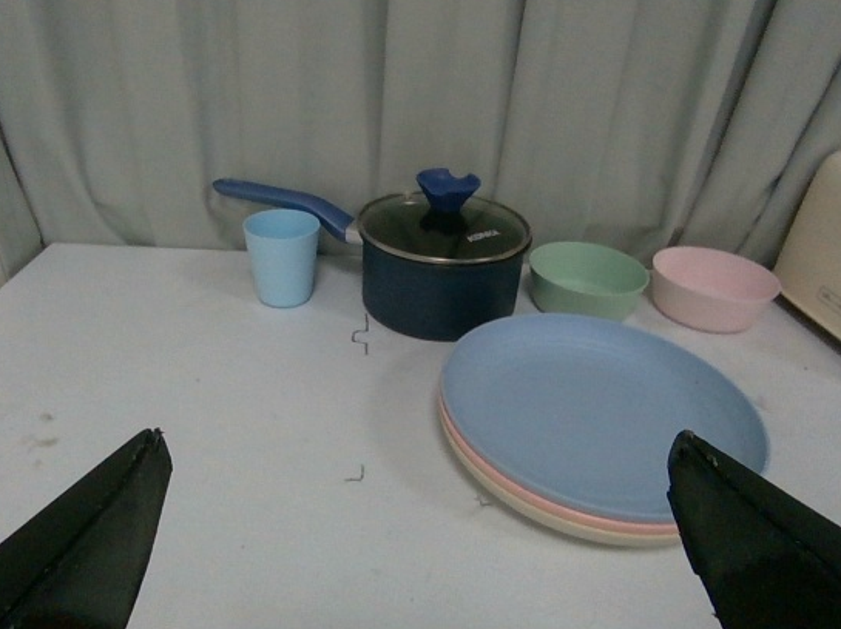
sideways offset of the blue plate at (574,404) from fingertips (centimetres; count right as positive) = 17
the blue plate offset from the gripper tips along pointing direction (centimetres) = 31
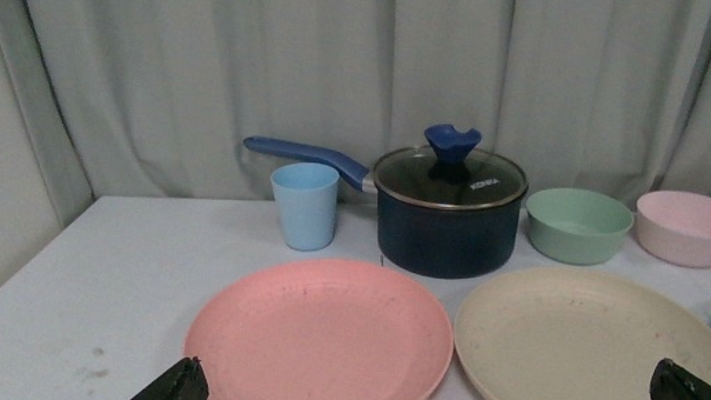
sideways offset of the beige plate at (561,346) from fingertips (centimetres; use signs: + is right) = 16
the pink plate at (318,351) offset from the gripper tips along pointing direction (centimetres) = 30
